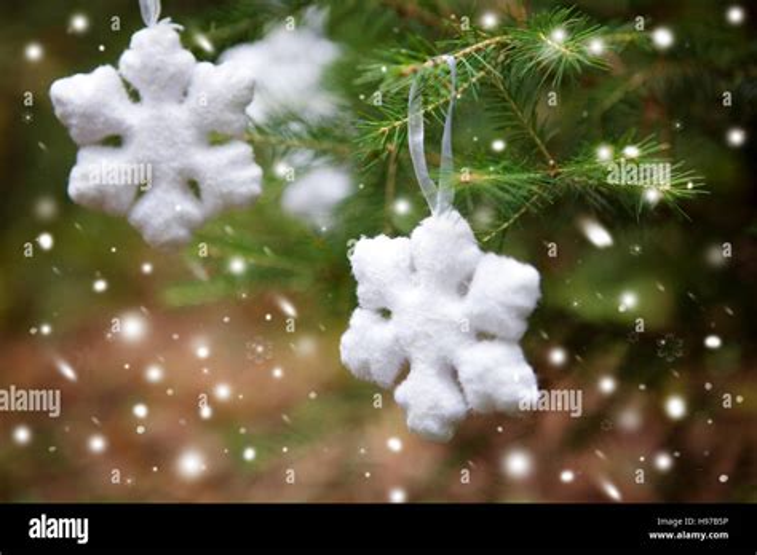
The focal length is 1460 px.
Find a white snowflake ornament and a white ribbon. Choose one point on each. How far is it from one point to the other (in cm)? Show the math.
White snowflake ornament: pixel (441, 308), depth ~ 56.6 cm
White ribbon: pixel (417, 147), depth ~ 57.8 cm
Offset in the image plane ~ 6.4 cm
Depth offset = 57.8 - 56.6 = 1.2 cm
Straight-line distance = sqrt(offset in the image plane**2 + depth offset**2) = sqrt(6.4**2 + 1.2**2) = 6.5 cm
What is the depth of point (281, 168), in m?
0.724
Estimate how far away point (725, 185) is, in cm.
74.5
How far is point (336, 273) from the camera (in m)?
0.735
